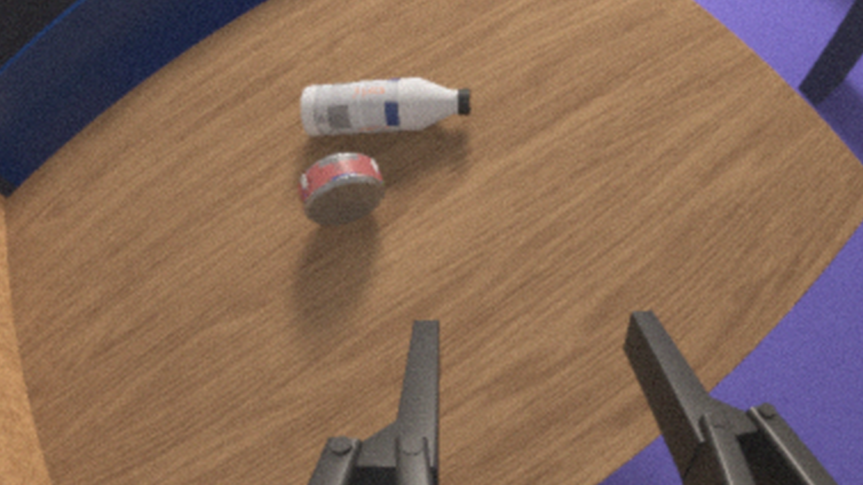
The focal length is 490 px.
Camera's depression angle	68 deg
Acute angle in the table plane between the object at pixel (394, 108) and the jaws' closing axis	3 deg
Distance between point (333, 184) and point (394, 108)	12.0 cm
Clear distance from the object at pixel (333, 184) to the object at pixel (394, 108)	5.3 cm
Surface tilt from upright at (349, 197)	0 deg
